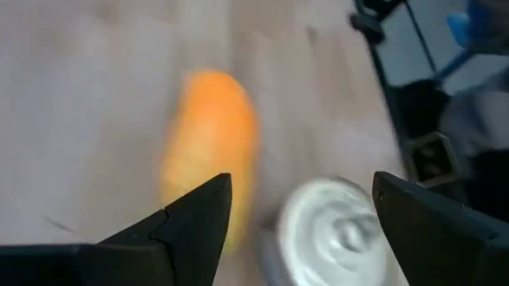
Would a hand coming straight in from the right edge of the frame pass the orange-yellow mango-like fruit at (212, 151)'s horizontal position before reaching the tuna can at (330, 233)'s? no
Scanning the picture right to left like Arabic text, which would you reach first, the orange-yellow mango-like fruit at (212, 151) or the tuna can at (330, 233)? the tuna can
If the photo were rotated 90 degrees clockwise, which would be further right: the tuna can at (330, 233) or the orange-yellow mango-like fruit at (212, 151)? the orange-yellow mango-like fruit
